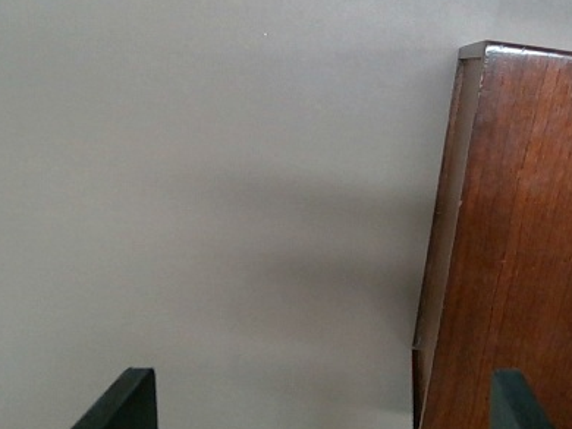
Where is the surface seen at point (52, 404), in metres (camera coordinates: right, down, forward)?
(-0.286, 0.235, 0.762)

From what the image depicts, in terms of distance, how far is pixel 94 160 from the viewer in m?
0.664

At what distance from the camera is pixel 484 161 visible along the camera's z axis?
37.9cm

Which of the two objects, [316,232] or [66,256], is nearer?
[316,232]

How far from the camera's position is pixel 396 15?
21.99 inches

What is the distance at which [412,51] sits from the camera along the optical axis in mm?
564

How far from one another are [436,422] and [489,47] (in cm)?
28.3

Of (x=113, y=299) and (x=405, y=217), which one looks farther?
(x=113, y=299)

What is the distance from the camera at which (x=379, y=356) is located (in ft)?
2.164

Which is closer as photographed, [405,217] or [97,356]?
[405,217]

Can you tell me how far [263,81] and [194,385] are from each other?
37.4cm

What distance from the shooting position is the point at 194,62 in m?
0.613

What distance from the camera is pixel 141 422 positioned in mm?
153

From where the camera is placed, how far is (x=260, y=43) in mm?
594

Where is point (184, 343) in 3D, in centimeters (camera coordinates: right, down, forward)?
(-11.8, 15.1, 70.4)

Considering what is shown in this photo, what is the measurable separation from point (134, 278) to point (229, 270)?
4.52 inches

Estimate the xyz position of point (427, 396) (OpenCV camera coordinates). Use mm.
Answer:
(109, 139, 434)

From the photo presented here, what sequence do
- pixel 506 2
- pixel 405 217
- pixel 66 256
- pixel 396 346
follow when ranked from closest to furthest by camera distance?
pixel 506 2 < pixel 405 217 < pixel 396 346 < pixel 66 256

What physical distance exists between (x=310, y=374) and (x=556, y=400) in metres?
0.323

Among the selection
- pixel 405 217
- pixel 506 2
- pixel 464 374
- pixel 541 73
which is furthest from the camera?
pixel 405 217

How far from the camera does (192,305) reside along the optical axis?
68.8 centimetres

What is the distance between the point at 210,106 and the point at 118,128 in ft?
0.356

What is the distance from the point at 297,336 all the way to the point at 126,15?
401mm
